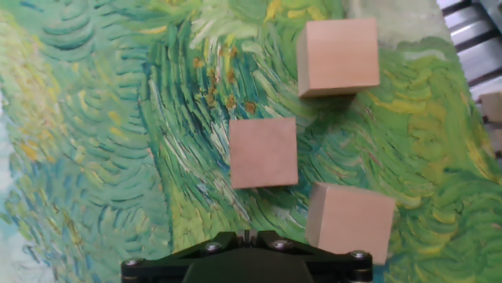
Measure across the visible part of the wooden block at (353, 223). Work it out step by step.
Actual size ≈ 7.5 cm
Edge pixels: (308, 216), (391, 229)
Size in the image = √((391 − 308)² + (229 − 216)²) = 84 px
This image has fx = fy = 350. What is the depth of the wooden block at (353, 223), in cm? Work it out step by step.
Depth = focal length × actual size / size in the image = 350 × 7.5 / 84 = 31.2 cm
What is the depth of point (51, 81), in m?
0.352
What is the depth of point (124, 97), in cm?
35.5
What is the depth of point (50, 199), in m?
0.353
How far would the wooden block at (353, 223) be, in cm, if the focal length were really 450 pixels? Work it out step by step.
Depth = focal length × actual size / size in the image = 450 × 7.5 / 84 = 40.2 cm
